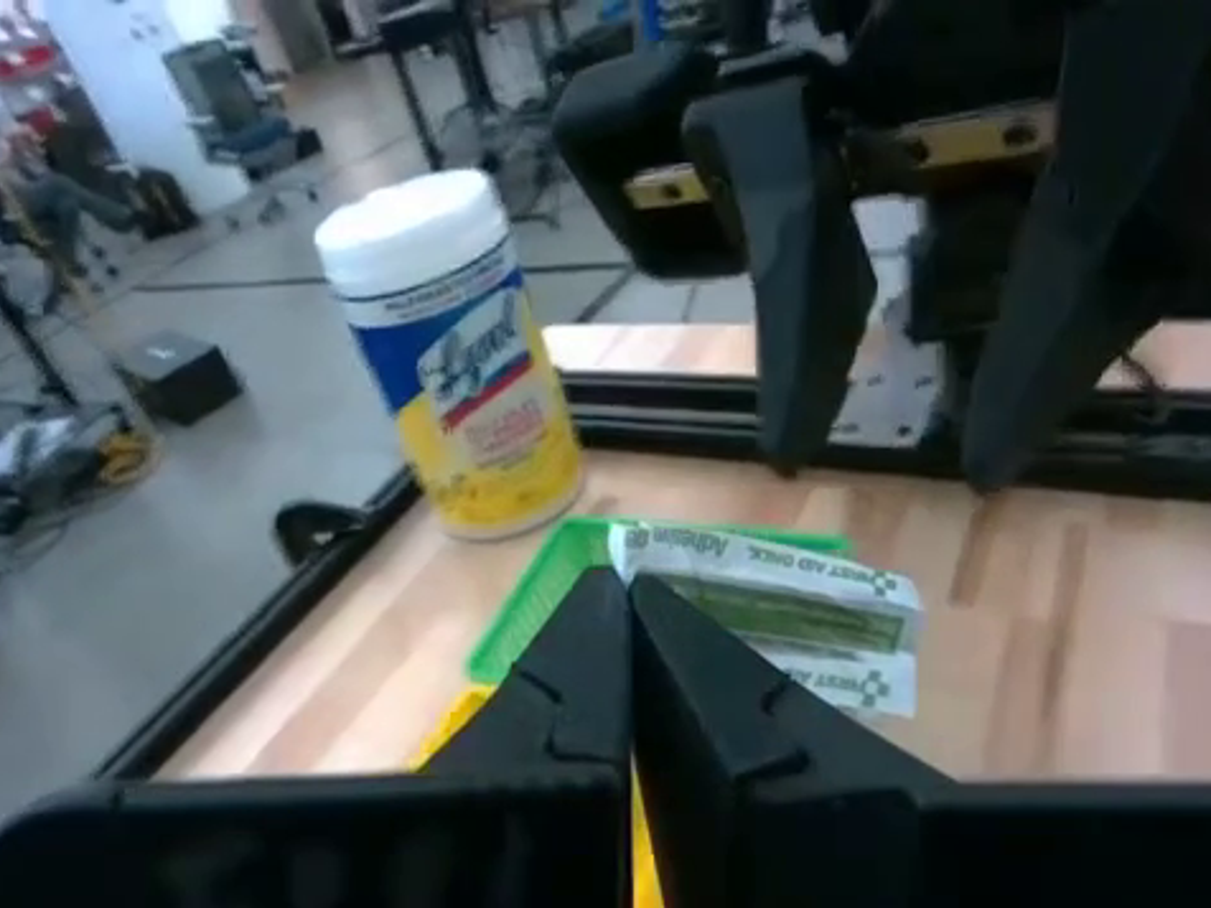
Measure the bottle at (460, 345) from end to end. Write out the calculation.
True span: about 22.1 cm
Edge pixels: (390, 189), (540, 523)
Span in pixels = sqrt((540 - 390)^2 + (523 - 189)^2) = 366 px
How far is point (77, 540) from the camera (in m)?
2.582
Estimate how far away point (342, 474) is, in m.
2.432
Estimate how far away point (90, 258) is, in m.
5.128
